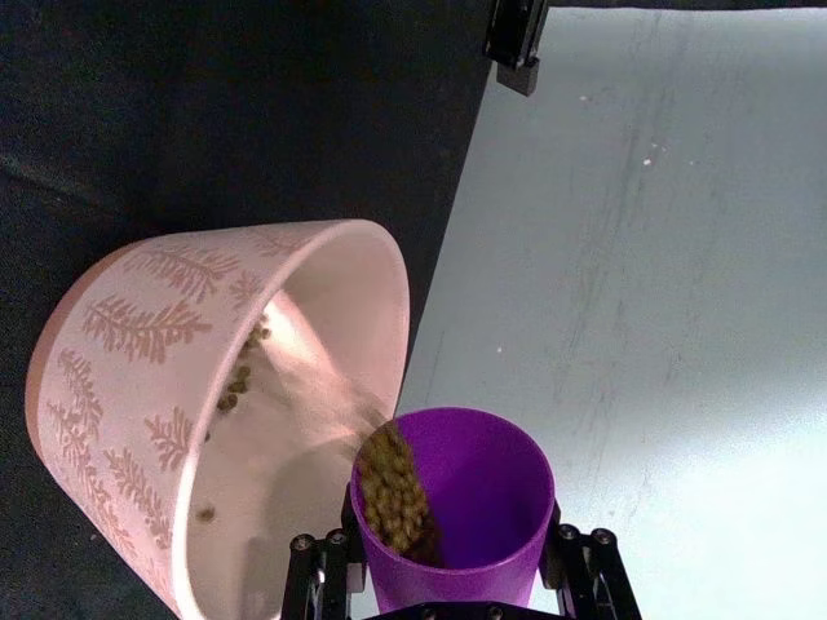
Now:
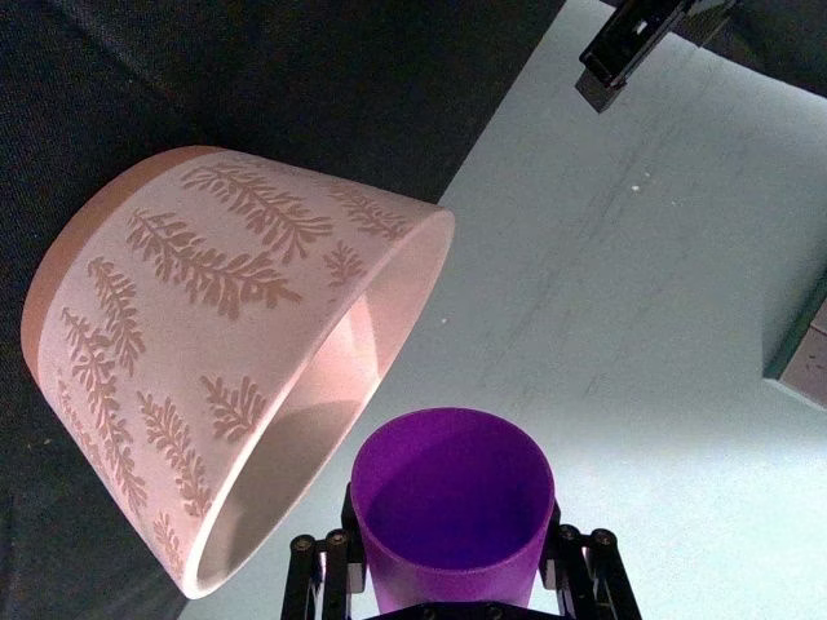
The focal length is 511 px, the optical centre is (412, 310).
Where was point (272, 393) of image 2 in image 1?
[195, 414]
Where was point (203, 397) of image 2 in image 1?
[148, 437]
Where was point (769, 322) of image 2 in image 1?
out of view
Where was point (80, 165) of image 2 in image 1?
[39, 280]
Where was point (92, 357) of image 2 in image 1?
[71, 435]
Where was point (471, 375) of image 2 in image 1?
[542, 395]
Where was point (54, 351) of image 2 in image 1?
[49, 442]
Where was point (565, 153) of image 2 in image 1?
[565, 153]
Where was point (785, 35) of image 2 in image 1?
out of view
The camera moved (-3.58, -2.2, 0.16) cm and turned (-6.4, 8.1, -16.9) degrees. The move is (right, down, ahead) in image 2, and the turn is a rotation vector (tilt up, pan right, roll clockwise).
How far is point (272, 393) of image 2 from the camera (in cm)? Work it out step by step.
Same point in image 1: (195, 414)
Lens distortion: small
Without the rotation = (195, 414) rotated by (6.4, -8.1, 16.9) degrees = (93, 279)
Parallax in x = 93 - 272 = -179 px
Pixels from centre = 93 - 412 = -319 px
Depth = (focal length * move right - pixels from centre * move ahead) / parallax = (511 * (-3.58) - (-319) * 0.16) / (-179) = (-1829.38 - (-51.04)) / (-179) = -1778.34 / (-179) = 9.9 cm
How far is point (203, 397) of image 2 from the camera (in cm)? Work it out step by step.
Same point in image 1: (148, 437)
Lens distortion: small
Without the rotation = (148, 437) rotated by (6.4, -8.1, 16.9) degrees = (34, 288)
Parallax in x = 34 - 203 = -169 px
Pixels from centre = 34 - 412 = -378 px
Depth = (focal length * move right - pixels from centre * move ahead) / parallax = (511 * (-3.58) - (-378) * 0.16) / (-169) = (-1829.38 - (-60.48)) / (-169) = -1768.9 / (-169) = 10.5 cm
